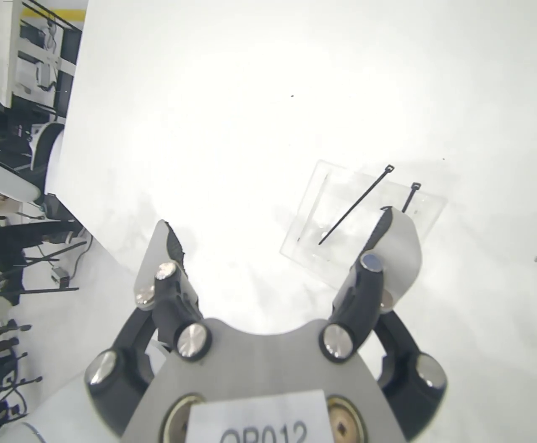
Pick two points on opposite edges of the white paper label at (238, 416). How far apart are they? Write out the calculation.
Physical span ≈ 3.3 cm
Opposite edges: (189, 416), (328, 416)
Span in pixels = 328 − 189 = 139 px
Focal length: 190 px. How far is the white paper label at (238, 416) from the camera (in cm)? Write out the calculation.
Depth = focal length × physical span / span in pixels = 190 × 3.3 / 139 = 4.5 cm
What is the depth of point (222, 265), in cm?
25.3
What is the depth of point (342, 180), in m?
0.19
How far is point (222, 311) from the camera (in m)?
0.25
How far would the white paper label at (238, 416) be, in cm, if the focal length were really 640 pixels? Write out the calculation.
Depth = focal length × physical span / span in pixels = 640 × 3.3 / 139 = 15.2 cm
